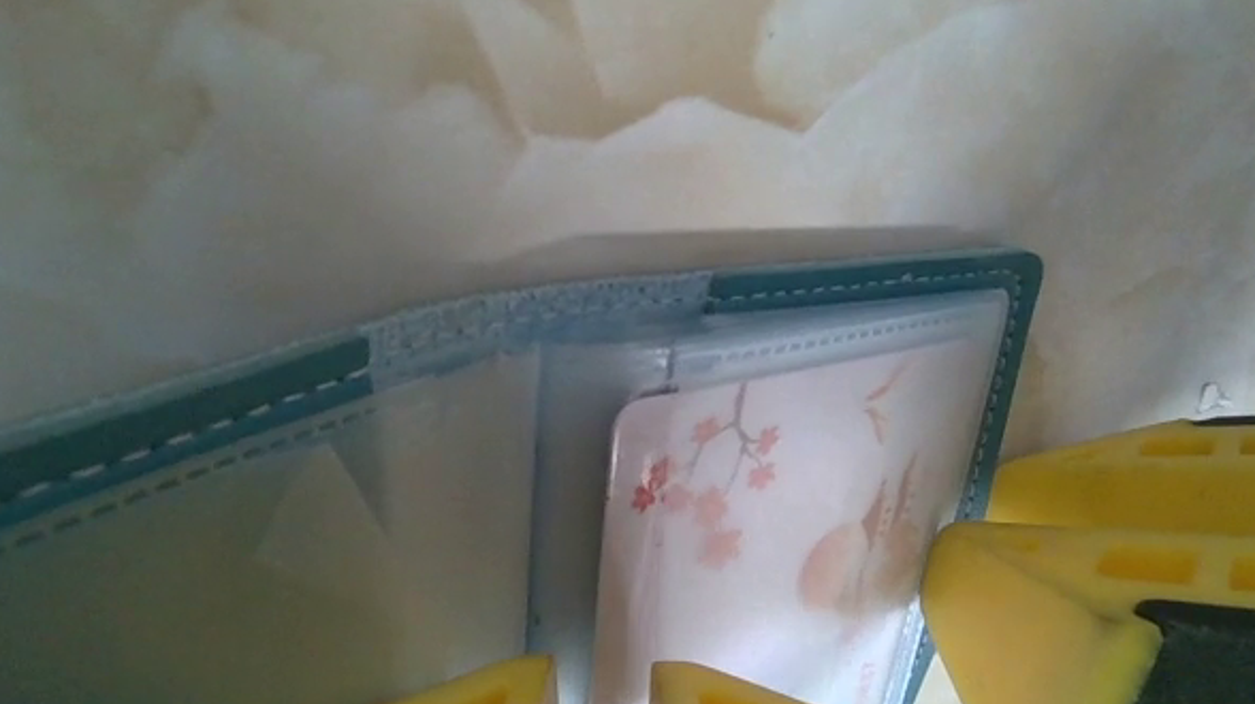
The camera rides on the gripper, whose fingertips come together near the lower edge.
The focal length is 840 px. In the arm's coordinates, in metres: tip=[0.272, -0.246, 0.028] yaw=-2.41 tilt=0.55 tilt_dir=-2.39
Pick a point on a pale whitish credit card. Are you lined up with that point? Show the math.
Pale whitish credit card: pixel (763, 515)
Where the gripper would land: (595, 687)
Error right in the image ≈ 0.022 m
Error up in the image ≈ 0.015 m
Image right, in the arm's axes = (cos(yaw), sin(yaw)) = (cos(-2.41), sin(-2.41)) = (-0.744, -0.668)
Image up, in the arm's axes = (-sin(yaw), cos(yaw)) = (0.668, -0.744)
Move = error right × image right + error up × image up = 0.022 × (-0.744, -0.668) + 0.015 × (0.668, -0.744) = (-0.006, -0.026) m
New position = tip + move = (0.272, -0.246) + (-0.006, -0.026) = (0.266, -0.272) m
Length of the move = √((-0.006)² + (-0.026)²) = 0.027 m
Lined up (within 0.02 m)? 0.027 ≥ 0.02, so no
